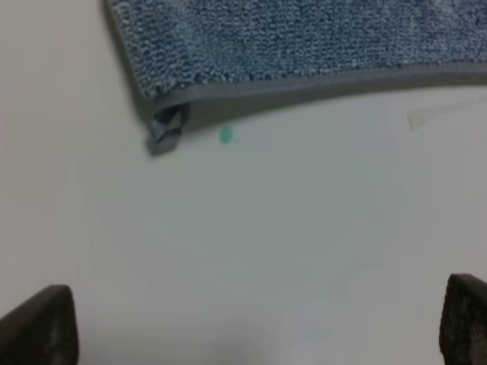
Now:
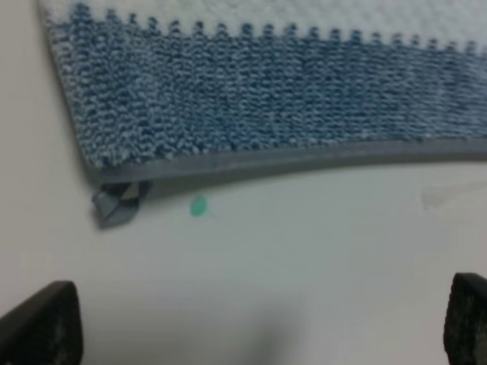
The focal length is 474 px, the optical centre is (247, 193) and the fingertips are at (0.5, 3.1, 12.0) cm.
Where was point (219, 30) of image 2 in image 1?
out of view
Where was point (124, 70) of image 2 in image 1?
[167, 19]
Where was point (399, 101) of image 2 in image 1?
[380, 34]
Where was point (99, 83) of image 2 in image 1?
[150, 29]
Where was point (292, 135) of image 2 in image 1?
[296, 67]
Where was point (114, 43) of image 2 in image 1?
[158, 0]
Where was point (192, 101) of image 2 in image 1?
[217, 43]
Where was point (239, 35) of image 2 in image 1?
out of view
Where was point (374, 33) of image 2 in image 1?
out of view
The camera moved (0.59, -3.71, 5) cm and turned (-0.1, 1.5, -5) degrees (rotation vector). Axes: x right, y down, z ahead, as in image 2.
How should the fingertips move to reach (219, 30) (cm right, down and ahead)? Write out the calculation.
Same point in image 1: out of view, so can't triangulate
Depth ~ 16.5 cm
Right of the camera = (x - centre x) * depth / focal length = (219 - 247) * 16.5 / 474 = -1.0 cm
Down from the camera = (y - centre y) * depth / focal length = (30 - 193) * 16.5 / 474 = -5.7 cm
Offset = (right, down, depth) - fingertips = (-1.0, -5.7, 16.5) - (0.5, 3.1, 12.0) = (-1.5, -8.8, 4.5) cm
Between the fingers? no
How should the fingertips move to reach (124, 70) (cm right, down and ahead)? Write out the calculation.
Same point in image 1: (167, 19)
Lens distortion: small
With the camera's turn undone = (167, 19) rotated by (0.1, -1.5, 5) degrees = (170, 10)
Parallax in y = 10 - 70 = -60 px
Pixels from centre = 10 - 193 = -183 px
Depth = (focal length * move down - pixels from centre * move ahead) / parallax = (474 * (-3.71) - (-183) * 5) / (-60) = (-1758.54 - (-915)) / (-60) = -843.54 / (-60) = 14.1 cm
Right of the camera = (x - centre x) * depth / focal length = (124 - 247) * 14.1 / 474 = -3.7 cm
Down from the camera = (y - centre y) * depth / focal length = (70 - 193) * 14.1 / 474 = -3.7 cm
Offset = (right, down, depth) - fingertips = (-3.7, -3.7, 14.1) - (0.5, 3.1, 12.0) = (-4.2, -6.8, 2.1) cm
Between the fingers? no
